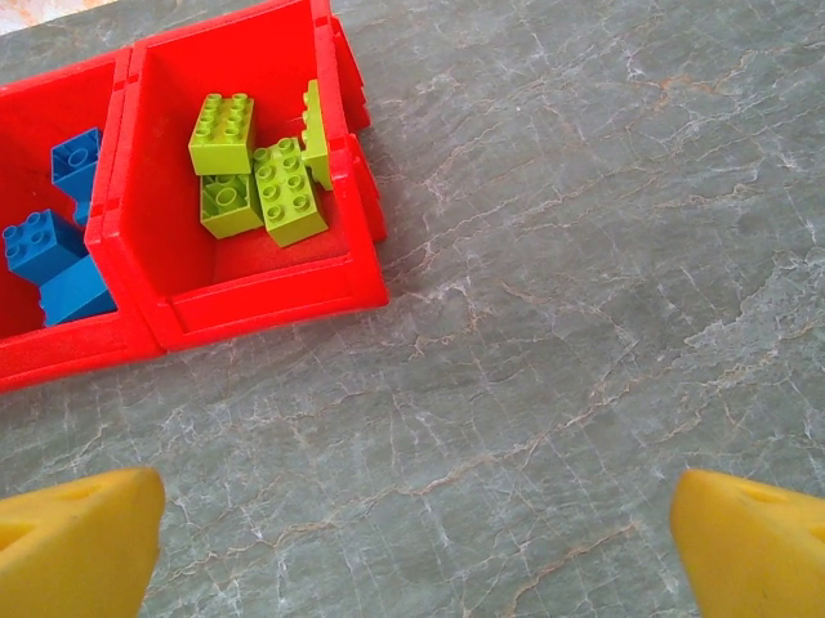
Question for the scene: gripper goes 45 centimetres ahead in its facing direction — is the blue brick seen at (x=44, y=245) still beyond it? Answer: no
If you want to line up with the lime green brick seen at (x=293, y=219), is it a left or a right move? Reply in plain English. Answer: For alignment with the lime green brick seen at (x=293, y=219), the direction of travel is left.
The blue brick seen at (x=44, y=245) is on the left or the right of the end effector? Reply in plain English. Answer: In the photo, the blue brick seen at (x=44, y=245) is found to the left of the gripper.
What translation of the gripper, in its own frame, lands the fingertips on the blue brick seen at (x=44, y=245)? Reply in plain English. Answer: In the end effector's own frame, reaching the blue brick seen at (x=44, y=245) takes a move of 21.9 centimetres to the left, 2.4 centimetres down and 20.9 centimetres forward.
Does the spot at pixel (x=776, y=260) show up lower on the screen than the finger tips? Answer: No.
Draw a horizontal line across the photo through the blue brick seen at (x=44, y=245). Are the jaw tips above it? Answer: No.
